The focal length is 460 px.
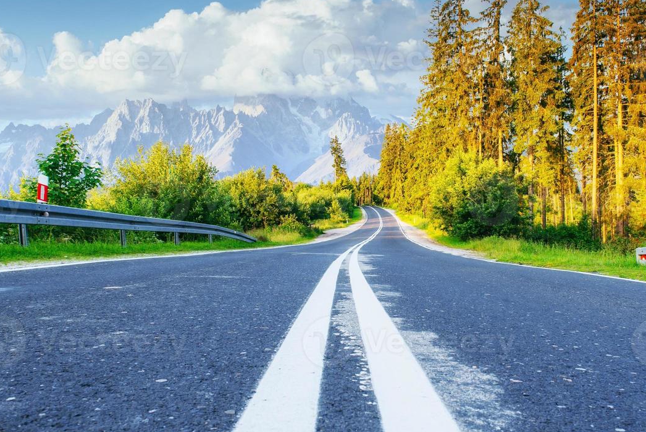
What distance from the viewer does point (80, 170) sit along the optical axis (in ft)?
46.6

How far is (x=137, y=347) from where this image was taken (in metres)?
2.48

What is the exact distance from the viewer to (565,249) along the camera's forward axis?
15.8 m

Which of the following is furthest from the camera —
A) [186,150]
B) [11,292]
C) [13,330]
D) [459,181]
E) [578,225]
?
[578,225]

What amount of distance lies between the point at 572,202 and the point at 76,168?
2330 inches

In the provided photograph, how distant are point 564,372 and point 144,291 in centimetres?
373

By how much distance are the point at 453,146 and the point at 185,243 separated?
25383mm

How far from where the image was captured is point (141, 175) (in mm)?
17796

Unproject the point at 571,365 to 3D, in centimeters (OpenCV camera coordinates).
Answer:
(121, 73, 213)

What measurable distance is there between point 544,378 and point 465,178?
78.2 ft

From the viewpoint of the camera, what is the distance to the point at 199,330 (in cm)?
288

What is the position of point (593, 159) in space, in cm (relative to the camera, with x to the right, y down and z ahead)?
(1577, -331, 2537)

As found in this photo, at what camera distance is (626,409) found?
1562mm

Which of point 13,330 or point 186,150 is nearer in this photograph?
point 13,330

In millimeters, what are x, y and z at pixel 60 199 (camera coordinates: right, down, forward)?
(-7314, -462, 13854)

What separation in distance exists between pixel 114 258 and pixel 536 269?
828 cm

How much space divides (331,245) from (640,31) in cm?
2106

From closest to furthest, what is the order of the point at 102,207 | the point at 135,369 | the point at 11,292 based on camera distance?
the point at 135,369 → the point at 11,292 → the point at 102,207

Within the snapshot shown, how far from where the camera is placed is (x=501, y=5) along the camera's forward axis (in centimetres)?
3086

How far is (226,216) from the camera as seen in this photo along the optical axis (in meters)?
20.2

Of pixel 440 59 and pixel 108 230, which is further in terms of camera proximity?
pixel 440 59

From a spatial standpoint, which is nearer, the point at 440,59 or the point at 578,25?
the point at 578,25

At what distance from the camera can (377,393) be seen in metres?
1.72
